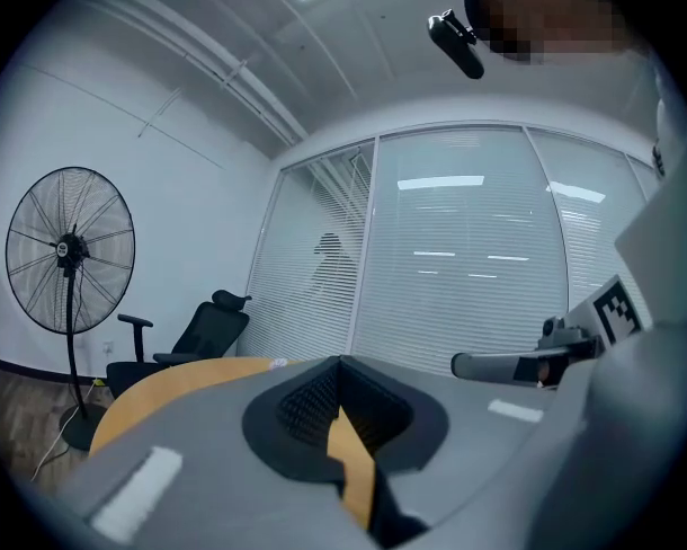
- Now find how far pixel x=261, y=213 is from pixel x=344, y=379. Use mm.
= 1867
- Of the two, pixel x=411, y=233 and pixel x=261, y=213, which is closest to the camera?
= pixel x=411, y=233
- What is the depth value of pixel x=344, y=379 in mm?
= 97
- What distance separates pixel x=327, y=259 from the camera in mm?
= 1128
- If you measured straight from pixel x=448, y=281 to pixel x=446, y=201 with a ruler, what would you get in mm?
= 463
